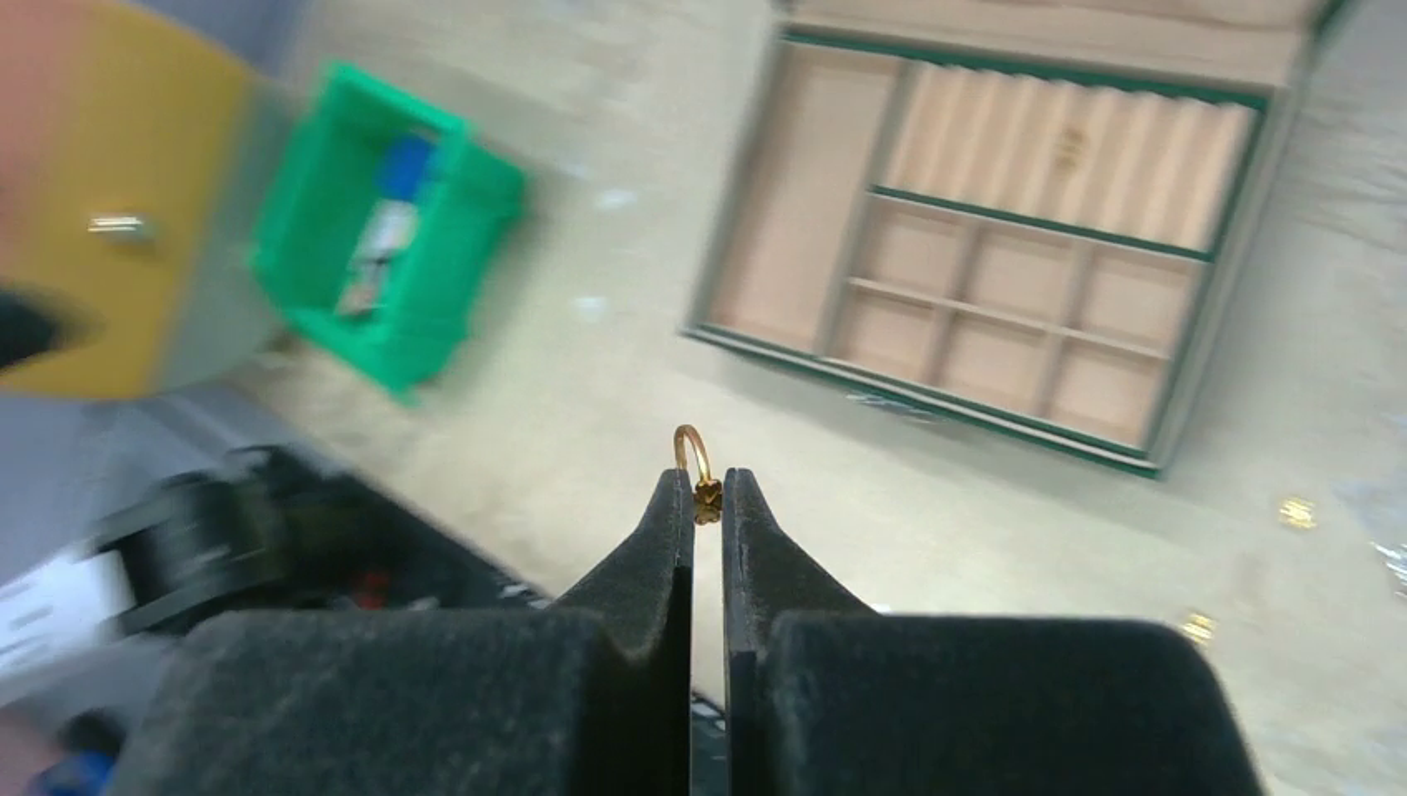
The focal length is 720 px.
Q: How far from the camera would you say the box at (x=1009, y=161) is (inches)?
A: 12.8 in, roughly.
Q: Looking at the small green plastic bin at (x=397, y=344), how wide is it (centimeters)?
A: Probably around 13.4 cm.
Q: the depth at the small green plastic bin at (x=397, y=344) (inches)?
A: 17.0 in or so.
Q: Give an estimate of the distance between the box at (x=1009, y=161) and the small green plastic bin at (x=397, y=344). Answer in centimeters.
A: Just about 35.0 cm.
